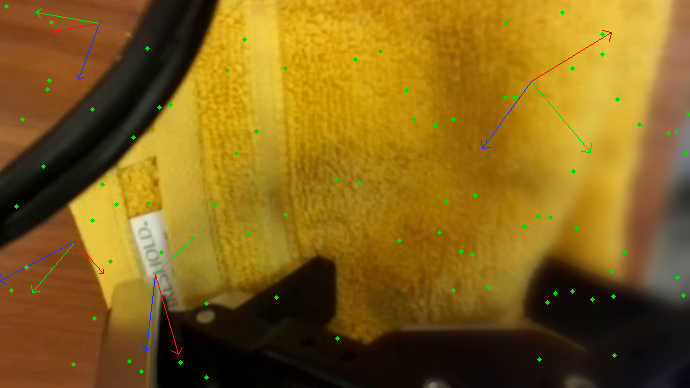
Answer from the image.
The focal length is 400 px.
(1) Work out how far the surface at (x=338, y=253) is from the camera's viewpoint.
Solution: 140 millimeters.
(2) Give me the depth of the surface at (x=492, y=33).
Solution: 116 millimeters.
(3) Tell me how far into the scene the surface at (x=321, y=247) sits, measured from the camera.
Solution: 140 millimeters.
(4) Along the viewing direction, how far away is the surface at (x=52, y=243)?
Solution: 156 millimeters.
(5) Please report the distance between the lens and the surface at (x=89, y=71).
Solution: 144 millimeters.
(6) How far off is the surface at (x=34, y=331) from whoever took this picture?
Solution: 161 millimeters.
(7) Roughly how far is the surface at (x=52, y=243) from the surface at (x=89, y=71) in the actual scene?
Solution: 69 millimeters.
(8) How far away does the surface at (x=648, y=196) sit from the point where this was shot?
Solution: 182 millimeters.
